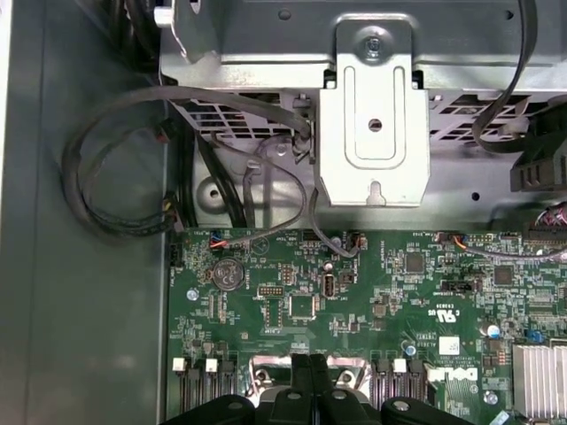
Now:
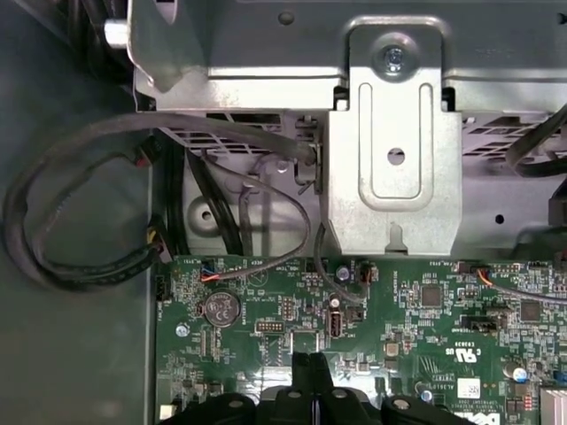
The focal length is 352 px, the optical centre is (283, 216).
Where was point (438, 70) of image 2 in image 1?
[408, 56]
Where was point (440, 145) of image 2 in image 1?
[411, 116]
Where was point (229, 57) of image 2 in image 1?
[238, 46]
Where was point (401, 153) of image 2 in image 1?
[379, 123]
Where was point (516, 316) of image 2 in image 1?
[490, 280]
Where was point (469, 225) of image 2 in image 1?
[449, 202]
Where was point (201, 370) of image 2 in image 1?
[209, 331]
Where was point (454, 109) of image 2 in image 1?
[422, 87]
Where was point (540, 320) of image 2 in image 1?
[512, 284]
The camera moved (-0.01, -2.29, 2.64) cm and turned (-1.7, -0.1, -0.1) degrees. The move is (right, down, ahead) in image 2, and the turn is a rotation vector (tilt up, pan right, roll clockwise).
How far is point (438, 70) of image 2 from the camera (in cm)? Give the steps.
In image 1: (408, 56)
Lens distortion: small
Corrected for the turn = (408, 56) rotated by (1.7, 0.1, 0.1) degrees = (411, 43)
Disparity in x = 411 − 438 = -27 px
Pixels from centre = 411 − 283 = 128 px
Depth = (focal length × move right − pixels from centre × move ahead) ÷ disparity = (352 × (-0.01) − 128 × 2.64) ÷ (-27) = (-3.52 − 337.92) ÷ (-27) = -341.44 ÷ (-27) = 12.6 cm
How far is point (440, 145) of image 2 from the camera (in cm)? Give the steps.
In image 1: (411, 116)
Lens distortion: small
Corrected for the turn = (411, 116) rotated by (1.7, 0.1, 0.1) degrees = (413, 105)
Disparity in y = 105 − 145 = -40 px
Pixels from centre = 105 − 216 = -111 px
Depth = (focal length × move down − pixels from centre × move ahead) ÷ disparity = (352 × (-2.29) − (-111) × 2.64) ÷ (-40) = (-806.08 − (-293.04)) ÷ (-40) = -513.04 ÷ (-40) = 12.8 cm
